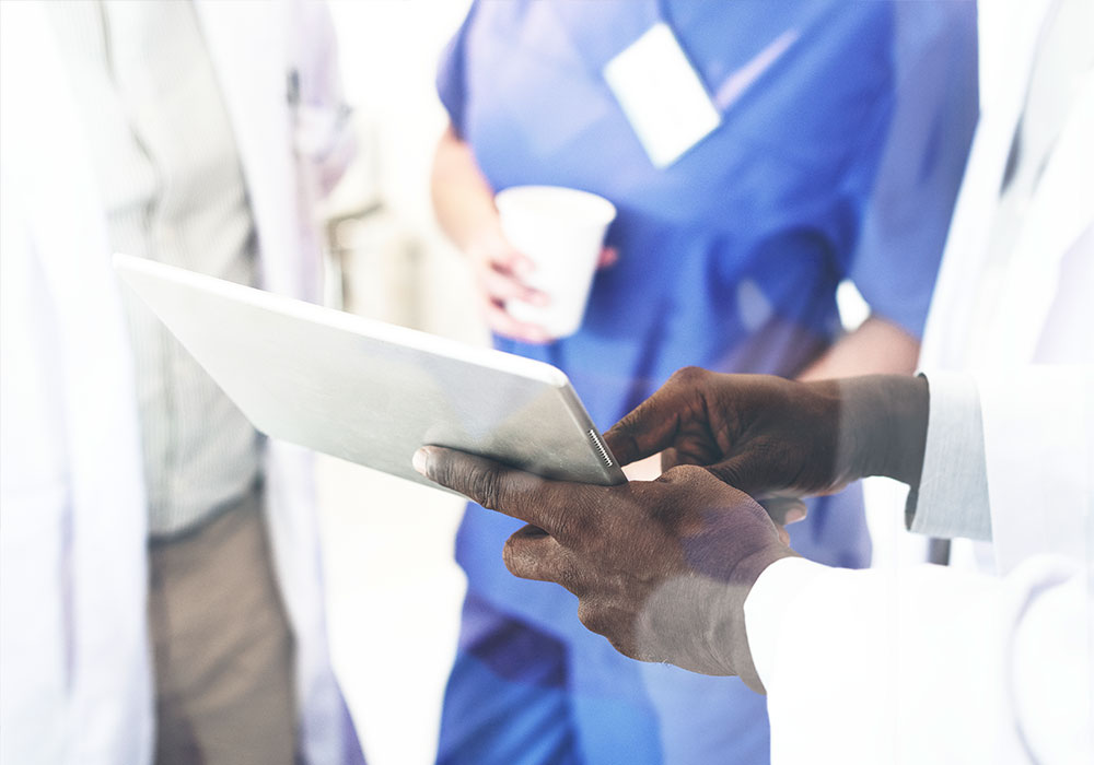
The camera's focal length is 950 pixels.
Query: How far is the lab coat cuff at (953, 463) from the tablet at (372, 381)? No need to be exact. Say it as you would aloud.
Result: thirty-four centimetres
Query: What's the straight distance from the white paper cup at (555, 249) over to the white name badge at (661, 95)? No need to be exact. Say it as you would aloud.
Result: eleven centimetres
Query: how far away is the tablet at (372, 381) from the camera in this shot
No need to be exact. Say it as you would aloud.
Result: fifty-one centimetres
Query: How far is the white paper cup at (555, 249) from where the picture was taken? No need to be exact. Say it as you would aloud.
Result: fifty-nine centimetres
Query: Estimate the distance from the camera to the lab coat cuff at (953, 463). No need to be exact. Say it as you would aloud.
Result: fifty-six centimetres
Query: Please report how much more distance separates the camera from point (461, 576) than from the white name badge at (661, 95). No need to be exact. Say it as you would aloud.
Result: twelve centimetres
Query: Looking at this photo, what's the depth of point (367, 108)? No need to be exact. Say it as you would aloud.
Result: sixty-five centimetres
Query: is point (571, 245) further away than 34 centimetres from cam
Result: yes
